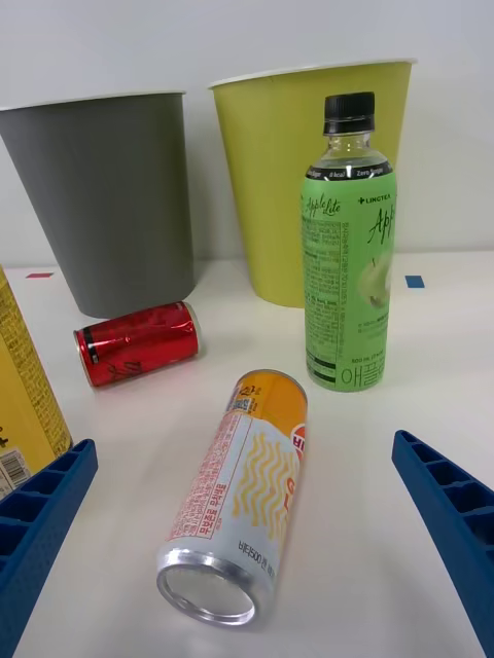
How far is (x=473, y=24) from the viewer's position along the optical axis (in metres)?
0.436

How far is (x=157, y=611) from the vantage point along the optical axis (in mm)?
191

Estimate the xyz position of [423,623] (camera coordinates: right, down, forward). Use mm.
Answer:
(79, 130, 177)

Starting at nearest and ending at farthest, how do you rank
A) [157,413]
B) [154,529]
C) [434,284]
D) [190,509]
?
[190,509]
[154,529]
[157,413]
[434,284]

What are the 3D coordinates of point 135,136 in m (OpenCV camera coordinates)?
(-0.107, -0.187, 0.388)

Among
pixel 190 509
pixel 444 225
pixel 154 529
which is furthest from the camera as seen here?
pixel 444 225

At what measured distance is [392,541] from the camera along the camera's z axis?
0.210 metres

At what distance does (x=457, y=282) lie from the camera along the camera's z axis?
477 mm

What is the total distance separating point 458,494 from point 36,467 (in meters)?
0.220

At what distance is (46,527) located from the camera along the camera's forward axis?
10.1 cm

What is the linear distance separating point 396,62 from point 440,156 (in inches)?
8.07

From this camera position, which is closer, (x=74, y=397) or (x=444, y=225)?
(x=74, y=397)

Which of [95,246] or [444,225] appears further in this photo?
[444,225]

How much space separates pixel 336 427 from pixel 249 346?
0.134 meters

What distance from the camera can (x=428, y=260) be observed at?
0.544 meters

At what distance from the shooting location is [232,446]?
210 millimetres

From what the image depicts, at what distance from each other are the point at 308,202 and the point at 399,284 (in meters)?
0.268

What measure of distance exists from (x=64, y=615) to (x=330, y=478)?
0.158m

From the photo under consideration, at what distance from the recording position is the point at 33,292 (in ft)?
1.933

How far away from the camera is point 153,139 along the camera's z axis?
1.318ft

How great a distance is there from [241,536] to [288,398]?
0.099 metres

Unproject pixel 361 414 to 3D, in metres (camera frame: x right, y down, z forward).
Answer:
(0.085, 0.063, 0.296)

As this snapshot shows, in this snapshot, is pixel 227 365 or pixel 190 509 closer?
pixel 190 509
